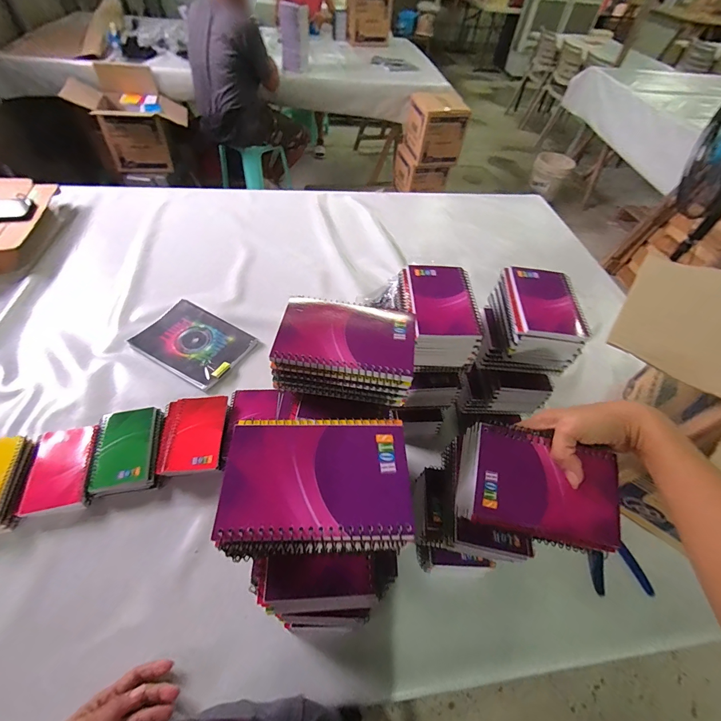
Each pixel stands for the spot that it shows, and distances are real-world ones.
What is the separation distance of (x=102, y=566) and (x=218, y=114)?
1.873 metres

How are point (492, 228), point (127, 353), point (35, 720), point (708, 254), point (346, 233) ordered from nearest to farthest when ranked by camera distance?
point (35, 720)
point (127, 353)
point (346, 233)
point (492, 228)
point (708, 254)

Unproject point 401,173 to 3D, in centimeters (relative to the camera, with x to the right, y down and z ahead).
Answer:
(26.0, -117.3, 215.0)

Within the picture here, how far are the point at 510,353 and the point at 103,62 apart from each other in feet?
7.388

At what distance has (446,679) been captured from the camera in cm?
44.0

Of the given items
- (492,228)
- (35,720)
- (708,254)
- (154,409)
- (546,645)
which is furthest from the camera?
(708,254)

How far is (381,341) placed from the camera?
0.334 metres

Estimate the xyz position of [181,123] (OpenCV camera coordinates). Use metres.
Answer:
(-0.887, -1.171, 1.700)

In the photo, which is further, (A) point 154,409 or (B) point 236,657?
(A) point 154,409

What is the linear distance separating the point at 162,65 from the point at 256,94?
54.5 cm

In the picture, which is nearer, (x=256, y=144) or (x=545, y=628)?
(x=545, y=628)

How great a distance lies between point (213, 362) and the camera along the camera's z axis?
702 millimetres

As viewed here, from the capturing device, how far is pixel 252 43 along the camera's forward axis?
4.686ft

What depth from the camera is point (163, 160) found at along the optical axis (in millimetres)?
1802

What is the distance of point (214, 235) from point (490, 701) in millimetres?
1555

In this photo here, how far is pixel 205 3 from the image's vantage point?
139.0cm

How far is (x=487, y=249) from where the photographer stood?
1.038 metres

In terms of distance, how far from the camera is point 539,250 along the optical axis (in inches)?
41.84

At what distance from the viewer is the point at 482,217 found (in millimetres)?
1133

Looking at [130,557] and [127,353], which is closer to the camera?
[130,557]

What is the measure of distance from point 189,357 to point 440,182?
1965mm

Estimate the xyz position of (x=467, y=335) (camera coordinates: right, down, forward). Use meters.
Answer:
(0.132, -0.032, 0.426)

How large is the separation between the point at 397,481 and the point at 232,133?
201.2 cm
